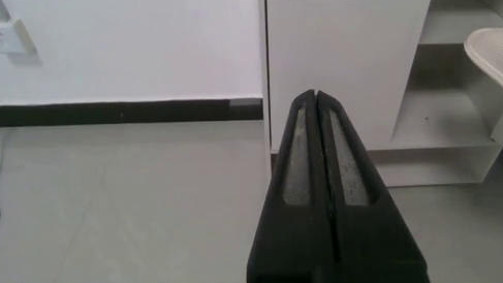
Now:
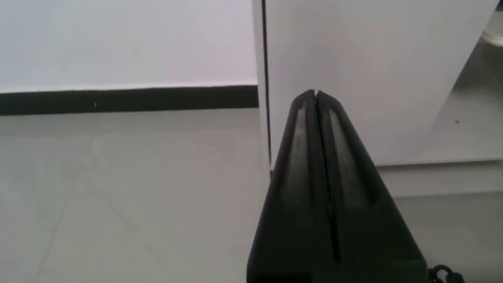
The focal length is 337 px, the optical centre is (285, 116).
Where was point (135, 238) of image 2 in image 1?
[156, 220]
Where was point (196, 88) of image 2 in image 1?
[209, 100]
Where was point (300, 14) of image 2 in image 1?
[292, 15]
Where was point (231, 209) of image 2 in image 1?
[238, 196]
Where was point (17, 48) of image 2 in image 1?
[65, 65]
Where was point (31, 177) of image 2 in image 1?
[66, 173]
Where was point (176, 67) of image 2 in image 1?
[192, 82]
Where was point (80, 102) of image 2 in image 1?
[109, 113]
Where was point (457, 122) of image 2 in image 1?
[423, 118]
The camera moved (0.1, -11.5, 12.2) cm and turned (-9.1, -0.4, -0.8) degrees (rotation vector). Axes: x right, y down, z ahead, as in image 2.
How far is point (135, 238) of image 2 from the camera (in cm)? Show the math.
Match in image 1: (156, 220)
Lens distortion: small
With the camera's turn undone = (156, 220) rotated by (9.1, 0.4, 0.8) degrees = (162, 162)
Shift in y = 162 - 238 = -76 px
Pixels from centre = 162 - 116 = 46 px
Depth = (focal length * move down - pixels from centre * move ahead) / shift = (337 * (-11.5) - 46 * 12.2) / (-76) = (-3875.5 - 561.2) / (-76) = -4436.7 / (-76) = 58.4 cm
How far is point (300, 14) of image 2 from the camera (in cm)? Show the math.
Match in image 1: (292, 15)
Lens distortion: small
With the camera's turn undone = (292, 15) rotated by (9.1, 0.4, 0.8) degrees = (297, -47)
Shift in y = -47 - 14 = -61 px
Pixels from centre = -47 - 116 = -163 px
Depth = (focal length * move down - pixels from centre * move ahead) / shift = (337 * (-11.5) - (-163) * 12.2) / (-61) = (-3875.5 - (-1988.6)) / (-61) = -1886.9 / (-61) = 30.9 cm
